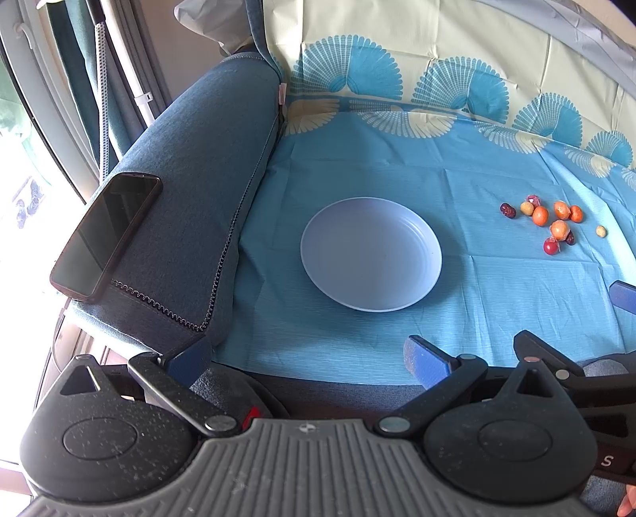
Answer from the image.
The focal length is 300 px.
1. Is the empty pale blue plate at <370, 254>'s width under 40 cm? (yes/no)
Yes
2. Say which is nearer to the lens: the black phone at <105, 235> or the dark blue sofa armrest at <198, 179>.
black phone
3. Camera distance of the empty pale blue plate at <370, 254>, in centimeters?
41.5
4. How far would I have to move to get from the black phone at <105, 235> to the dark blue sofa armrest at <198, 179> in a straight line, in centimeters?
14.4
